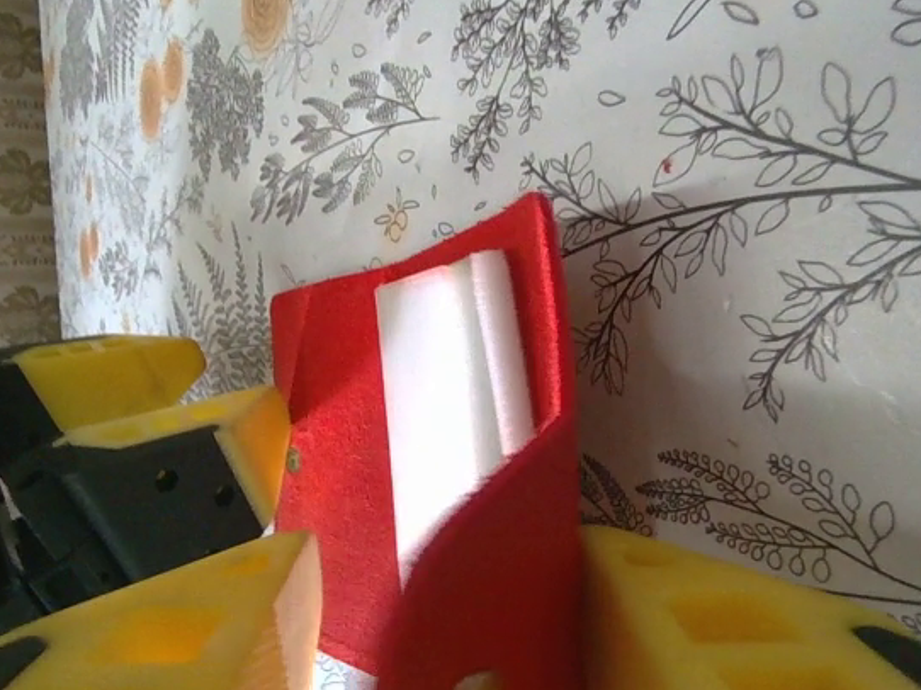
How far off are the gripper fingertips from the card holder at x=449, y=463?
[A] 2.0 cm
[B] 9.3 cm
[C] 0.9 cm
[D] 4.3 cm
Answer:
[D] 4.3 cm
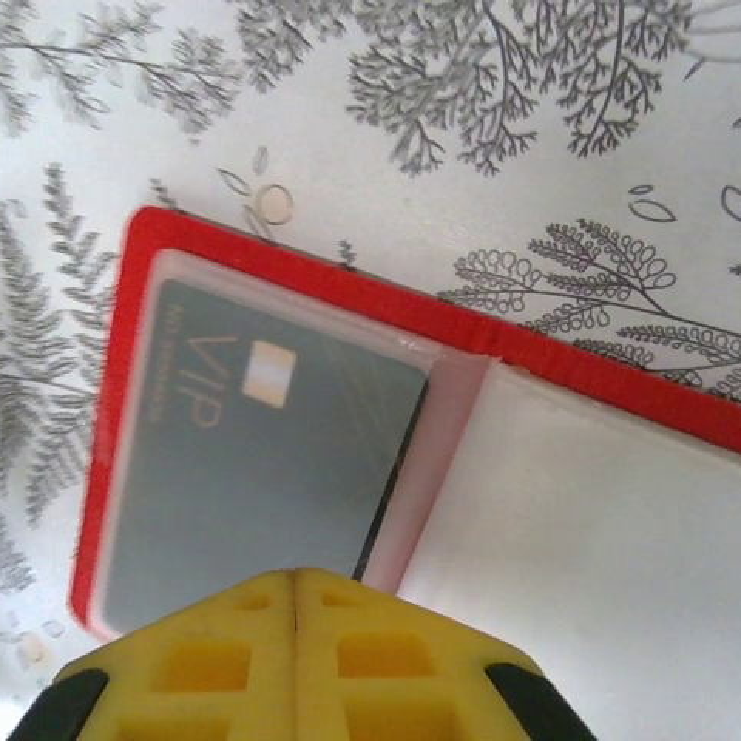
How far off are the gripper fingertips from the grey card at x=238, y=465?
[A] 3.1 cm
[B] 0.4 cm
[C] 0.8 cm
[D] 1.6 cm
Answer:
[A] 3.1 cm
